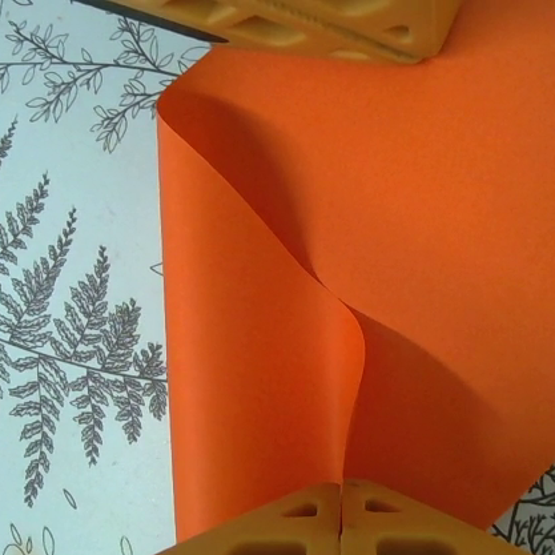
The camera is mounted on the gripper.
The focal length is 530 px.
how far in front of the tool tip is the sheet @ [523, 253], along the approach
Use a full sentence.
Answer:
Only counting the approach direction, the sheet @ [523, 253] is forward of the fingertip plane by 14 mm.
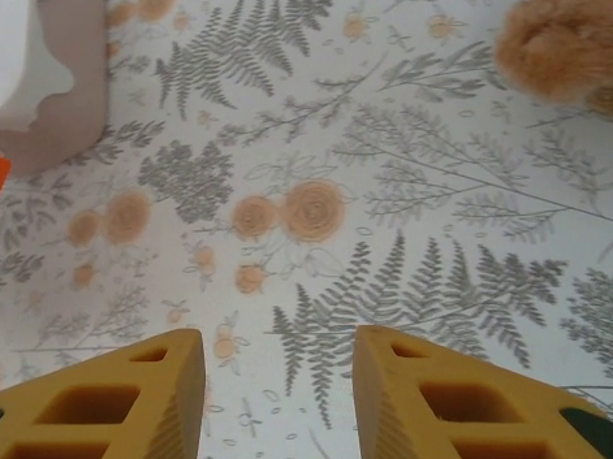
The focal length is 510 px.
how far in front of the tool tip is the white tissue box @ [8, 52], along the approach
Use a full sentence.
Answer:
Only counting the approach direction, the white tissue box @ [8, 52] is forward of the fingertip plane by 293 mm.
